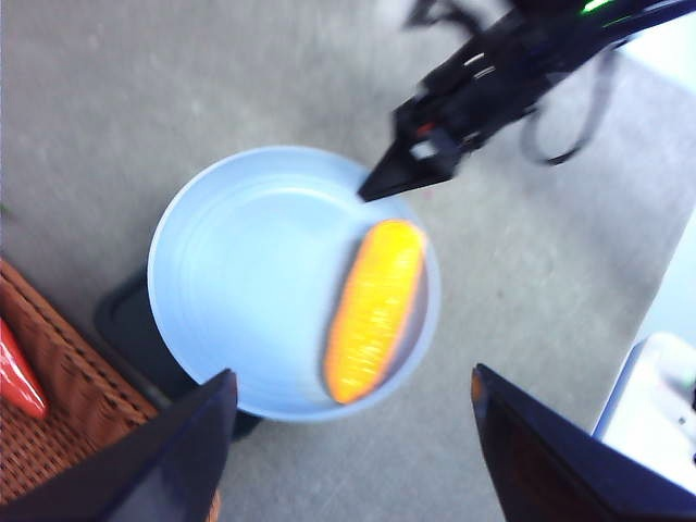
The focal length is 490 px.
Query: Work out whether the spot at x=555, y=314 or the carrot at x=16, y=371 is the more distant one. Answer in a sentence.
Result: Between the spot at x=555, y=314 and the carrot at x=16, y=371, the more distant from the lens is the spot at x=555, y=314.
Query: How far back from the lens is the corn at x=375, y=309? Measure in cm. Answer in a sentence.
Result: The range from the camera to the corn at x=375, y=309 is 37.1 cm.
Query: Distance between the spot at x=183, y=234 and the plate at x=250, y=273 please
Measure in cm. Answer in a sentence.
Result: The distance separating the spot at x=183, y=234 and the plate at x=250, y=273 is roughly 5.9 cm.
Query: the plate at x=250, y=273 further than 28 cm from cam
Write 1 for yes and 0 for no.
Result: 1
